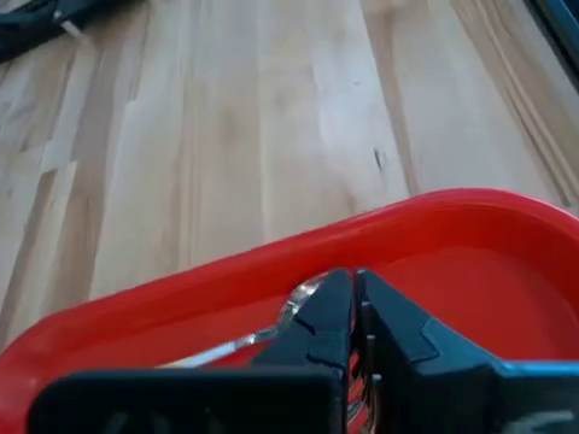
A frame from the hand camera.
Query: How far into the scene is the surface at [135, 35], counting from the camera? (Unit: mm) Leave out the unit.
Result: 412
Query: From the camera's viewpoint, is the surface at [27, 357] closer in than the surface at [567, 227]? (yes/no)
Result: no
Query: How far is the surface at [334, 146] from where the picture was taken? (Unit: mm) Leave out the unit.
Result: 243
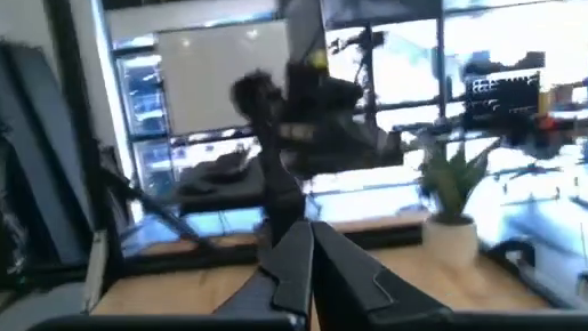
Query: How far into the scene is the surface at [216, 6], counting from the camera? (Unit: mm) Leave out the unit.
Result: 3276
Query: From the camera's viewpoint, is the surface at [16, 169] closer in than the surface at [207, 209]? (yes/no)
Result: no
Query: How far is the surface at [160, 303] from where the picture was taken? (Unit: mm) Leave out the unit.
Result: 650
